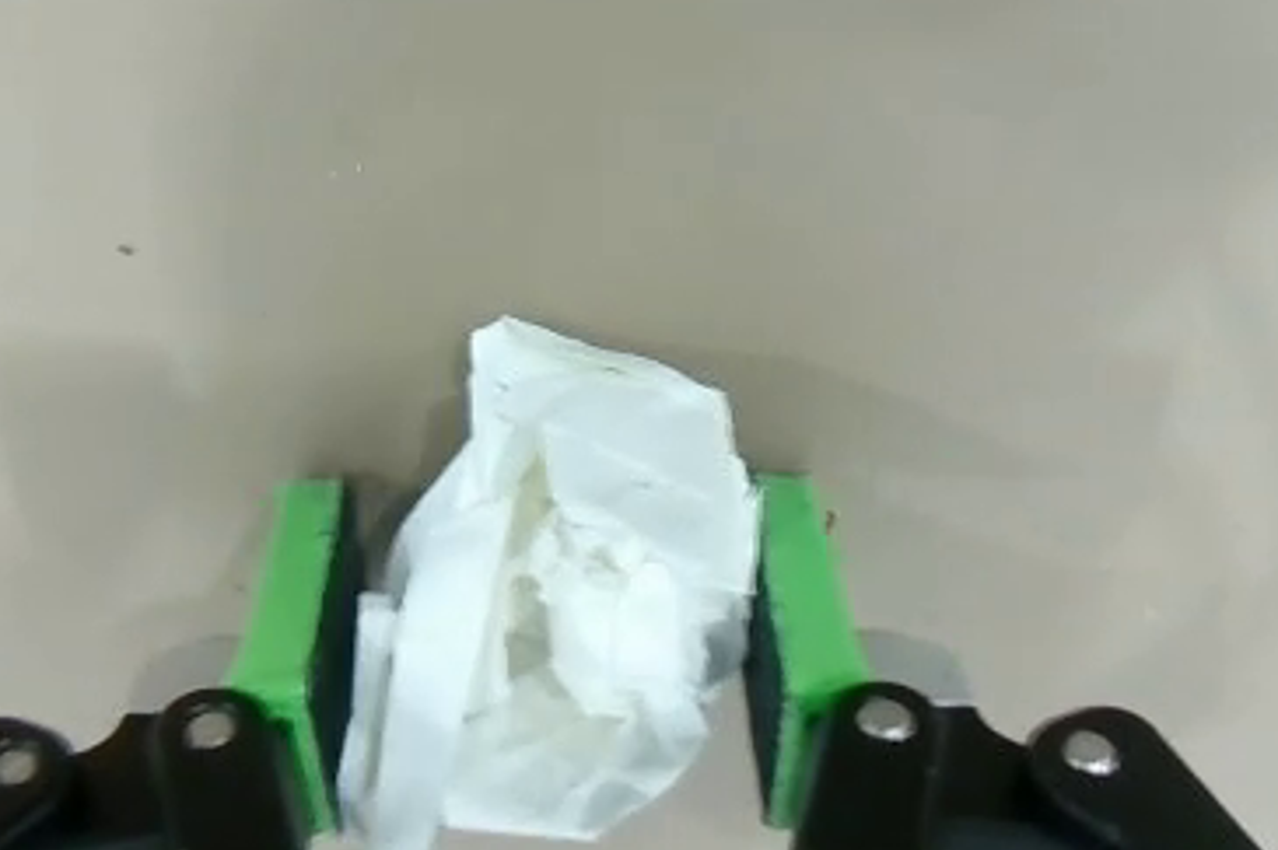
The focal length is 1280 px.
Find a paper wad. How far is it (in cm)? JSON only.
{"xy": [561, 613], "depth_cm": 12.4}
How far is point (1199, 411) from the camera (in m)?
0.147
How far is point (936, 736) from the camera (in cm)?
10.0
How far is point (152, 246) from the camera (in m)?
0.133
